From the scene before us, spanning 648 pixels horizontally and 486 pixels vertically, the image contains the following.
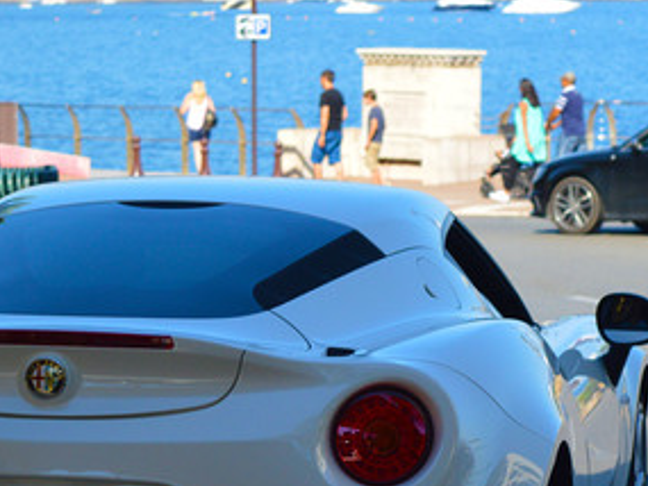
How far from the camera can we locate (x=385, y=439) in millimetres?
4562

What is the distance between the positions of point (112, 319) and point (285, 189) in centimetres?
118

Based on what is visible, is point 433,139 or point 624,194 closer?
point 624,194

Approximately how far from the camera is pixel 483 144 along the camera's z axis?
3675 centimetres

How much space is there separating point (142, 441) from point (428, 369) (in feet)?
2.09

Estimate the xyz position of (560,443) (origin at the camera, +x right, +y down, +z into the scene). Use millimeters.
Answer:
(563, 479, 5304)

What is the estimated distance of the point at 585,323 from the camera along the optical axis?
696 centimetres

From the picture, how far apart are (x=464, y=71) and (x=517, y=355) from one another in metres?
32.1

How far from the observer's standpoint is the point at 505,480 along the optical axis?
4745mm

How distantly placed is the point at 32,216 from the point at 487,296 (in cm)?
120

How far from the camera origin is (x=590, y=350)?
659 centimetres

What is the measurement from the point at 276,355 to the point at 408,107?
33.1 metres

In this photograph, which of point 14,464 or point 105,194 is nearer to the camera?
point 14,464

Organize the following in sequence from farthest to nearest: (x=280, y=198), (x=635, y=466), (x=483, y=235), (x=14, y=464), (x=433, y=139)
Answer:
(x=433, y=139) → (x=483, y=235) → (x=635, y=466) → (x=280, y=198) → (x=14, y=464)

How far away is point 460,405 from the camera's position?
468cm

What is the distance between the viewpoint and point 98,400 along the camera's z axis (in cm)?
452

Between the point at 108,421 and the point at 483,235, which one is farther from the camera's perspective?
the point at 483,235

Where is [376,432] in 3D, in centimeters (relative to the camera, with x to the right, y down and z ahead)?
(11, 39, 456)

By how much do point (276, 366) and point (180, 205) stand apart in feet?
3.76

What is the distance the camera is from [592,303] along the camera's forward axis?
1779cm

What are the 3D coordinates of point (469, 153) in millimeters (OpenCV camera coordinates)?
(2378, -1466, 36560)

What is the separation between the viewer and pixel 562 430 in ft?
17.5

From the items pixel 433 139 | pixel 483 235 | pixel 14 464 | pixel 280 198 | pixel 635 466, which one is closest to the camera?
pixel 14 464
